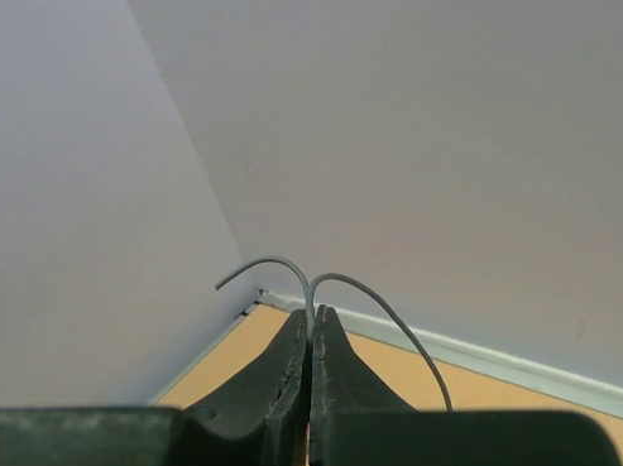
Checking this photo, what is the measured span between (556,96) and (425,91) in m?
0.115

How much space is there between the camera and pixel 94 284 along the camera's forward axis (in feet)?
2.090

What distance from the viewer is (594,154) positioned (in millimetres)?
390

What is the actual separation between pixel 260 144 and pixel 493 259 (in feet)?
1.045

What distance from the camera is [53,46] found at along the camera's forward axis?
0.566 m

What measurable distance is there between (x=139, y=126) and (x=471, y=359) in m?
0.509

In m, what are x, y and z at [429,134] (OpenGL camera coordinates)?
(0.113, 0.094, -0.479)

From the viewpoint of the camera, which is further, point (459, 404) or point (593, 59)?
point (459, 404)

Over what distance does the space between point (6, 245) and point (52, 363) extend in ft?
0.510

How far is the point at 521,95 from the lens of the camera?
400 millimetres

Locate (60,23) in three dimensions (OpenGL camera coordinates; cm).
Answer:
(-27.6, 23.0, -56.7)

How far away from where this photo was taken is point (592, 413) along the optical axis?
484 millimetres

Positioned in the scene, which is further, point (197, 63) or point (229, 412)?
point (197, 63)

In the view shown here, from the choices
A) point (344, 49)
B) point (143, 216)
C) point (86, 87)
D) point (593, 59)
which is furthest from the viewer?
point (143, 216)

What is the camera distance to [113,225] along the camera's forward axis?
2.118ft

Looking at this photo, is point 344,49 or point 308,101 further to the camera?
point 308,101

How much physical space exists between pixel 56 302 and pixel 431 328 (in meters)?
0.467

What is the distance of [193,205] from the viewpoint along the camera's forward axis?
0.730 meters

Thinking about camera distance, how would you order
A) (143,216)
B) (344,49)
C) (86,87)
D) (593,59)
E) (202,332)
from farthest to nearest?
(202,332)
(143,216)
(86,87)
(344,49)
(593,59)

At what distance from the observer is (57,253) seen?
59.9 centimetres

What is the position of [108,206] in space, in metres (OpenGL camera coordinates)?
(-0.254, 0.033, -0.637)

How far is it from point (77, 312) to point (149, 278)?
10.3 cm

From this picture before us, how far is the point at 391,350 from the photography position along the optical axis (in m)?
0.639
